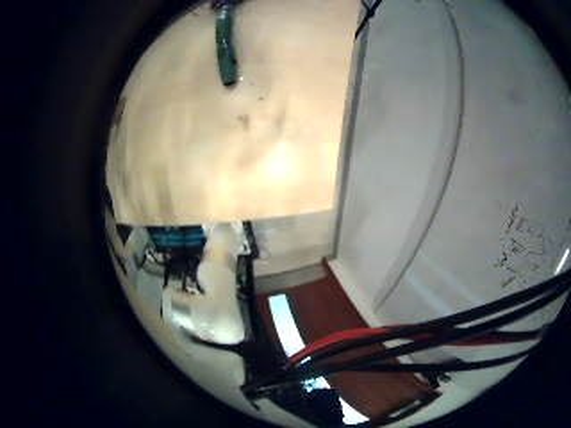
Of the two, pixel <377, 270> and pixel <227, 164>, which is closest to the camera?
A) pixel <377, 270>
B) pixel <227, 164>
B
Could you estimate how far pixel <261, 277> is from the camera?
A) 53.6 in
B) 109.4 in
A
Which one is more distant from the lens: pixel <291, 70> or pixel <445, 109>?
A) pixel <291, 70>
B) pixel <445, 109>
B
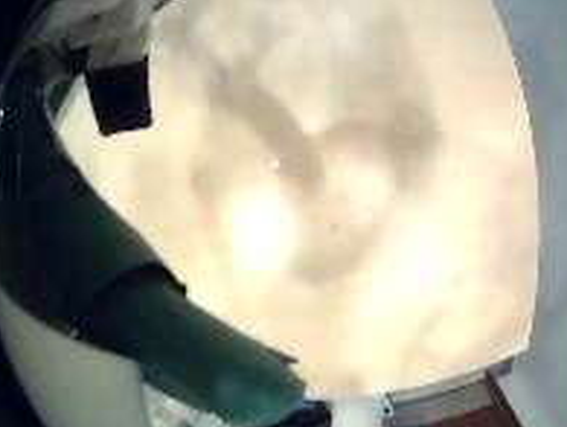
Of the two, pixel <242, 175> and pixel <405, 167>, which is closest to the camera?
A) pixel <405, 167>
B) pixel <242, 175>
A
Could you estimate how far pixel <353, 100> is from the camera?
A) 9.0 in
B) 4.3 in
A
